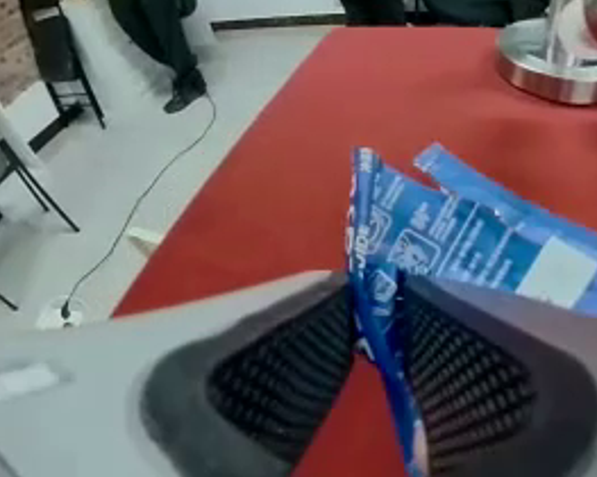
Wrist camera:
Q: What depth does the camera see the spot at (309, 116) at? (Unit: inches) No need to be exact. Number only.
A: 12
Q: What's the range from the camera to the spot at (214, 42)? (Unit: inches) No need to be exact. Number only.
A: 99
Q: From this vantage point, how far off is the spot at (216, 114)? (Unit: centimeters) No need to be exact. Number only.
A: 182
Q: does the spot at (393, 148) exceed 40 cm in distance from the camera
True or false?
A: False.
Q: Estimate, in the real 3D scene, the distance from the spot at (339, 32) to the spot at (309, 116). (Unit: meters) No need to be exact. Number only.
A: 0.20
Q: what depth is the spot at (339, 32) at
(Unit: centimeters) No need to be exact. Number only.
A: 42
